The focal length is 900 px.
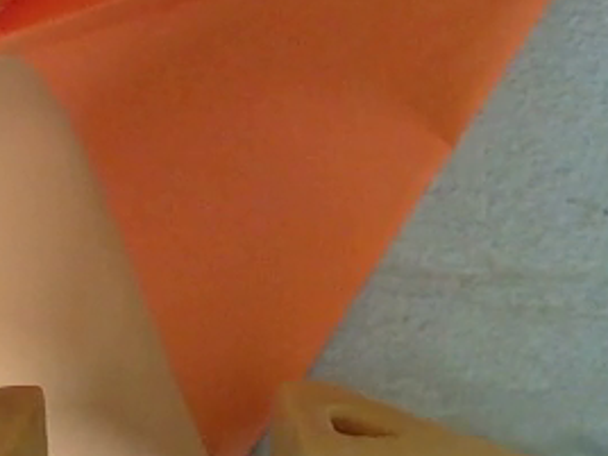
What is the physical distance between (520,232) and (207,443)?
41 millimetres

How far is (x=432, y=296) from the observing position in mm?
96

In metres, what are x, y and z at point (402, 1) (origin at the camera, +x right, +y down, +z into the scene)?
(0.009, -0.022, 0.085)

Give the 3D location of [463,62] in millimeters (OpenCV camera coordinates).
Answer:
(15, -16, 87)

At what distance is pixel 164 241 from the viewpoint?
0.318 ft

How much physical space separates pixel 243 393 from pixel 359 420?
0.018 m

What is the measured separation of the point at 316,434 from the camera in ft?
0.273

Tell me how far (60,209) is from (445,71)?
4.4 cm

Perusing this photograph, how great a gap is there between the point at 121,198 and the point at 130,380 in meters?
0.022

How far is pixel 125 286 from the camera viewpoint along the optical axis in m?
0.100

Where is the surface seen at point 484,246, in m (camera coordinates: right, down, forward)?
(0.017, 0.001, 0.093)

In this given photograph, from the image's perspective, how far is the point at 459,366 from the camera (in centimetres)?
9.7

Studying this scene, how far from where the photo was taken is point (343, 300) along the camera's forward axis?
0.096 m

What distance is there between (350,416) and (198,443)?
24mm

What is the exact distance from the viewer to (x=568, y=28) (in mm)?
86

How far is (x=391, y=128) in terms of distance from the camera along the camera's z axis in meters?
0.090

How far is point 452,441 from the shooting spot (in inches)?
3.31

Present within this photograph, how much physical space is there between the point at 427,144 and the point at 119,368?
0.043 meters
